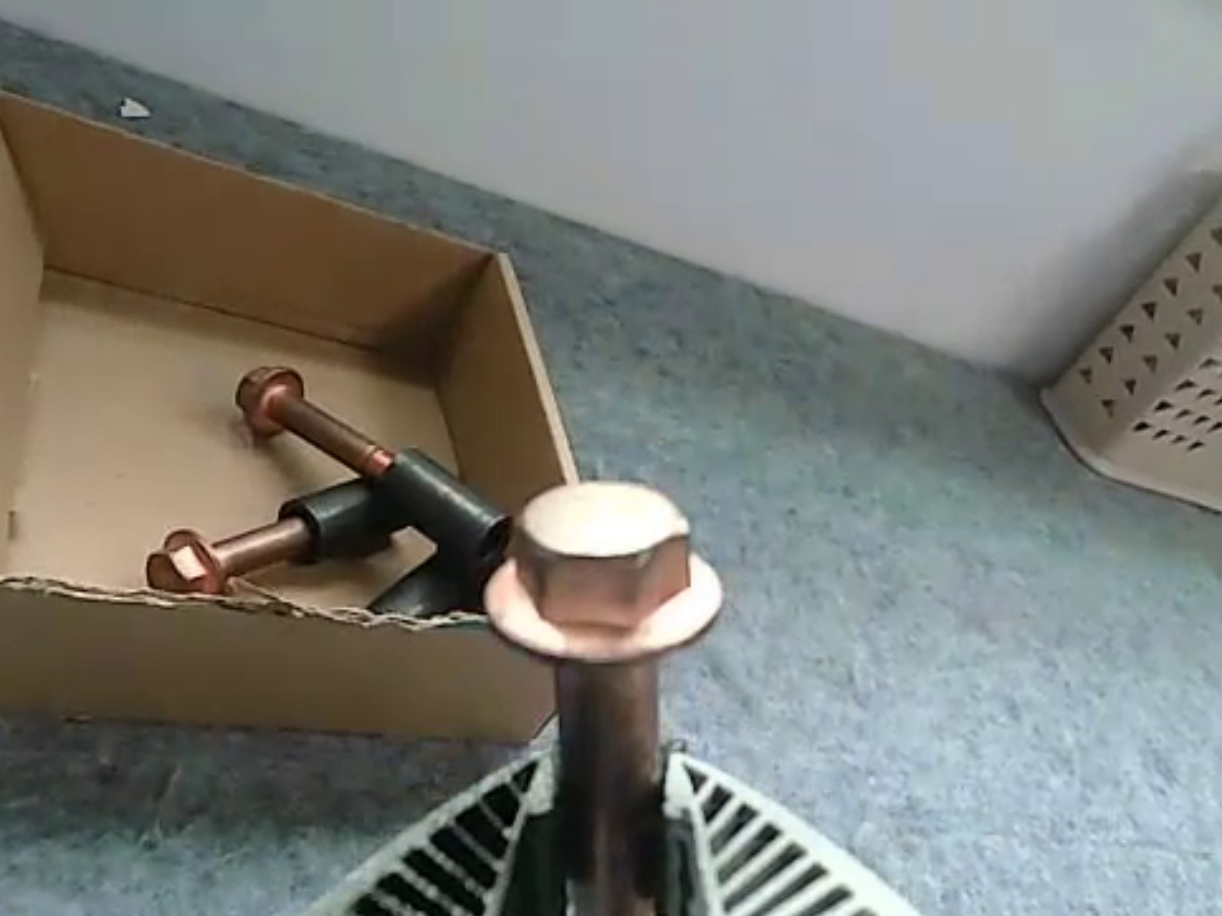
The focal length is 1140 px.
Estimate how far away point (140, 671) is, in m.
0.239
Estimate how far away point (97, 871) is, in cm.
23.0
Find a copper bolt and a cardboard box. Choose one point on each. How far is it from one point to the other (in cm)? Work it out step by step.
Copper bolt: at (271, 393), depth ≈ 31.7 cm
Cardboard box: at (107, 277), depth ≈ 32.8 cm
Gap across the image ≈ 6.2 cm
Depth gap = 32.8 − 31.7 = 1.1 cm
Total distance = √(gap across the image² + depth gap²) = √(6.2² + 1.1²) = 6.3 cm
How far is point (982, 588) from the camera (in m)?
0.491
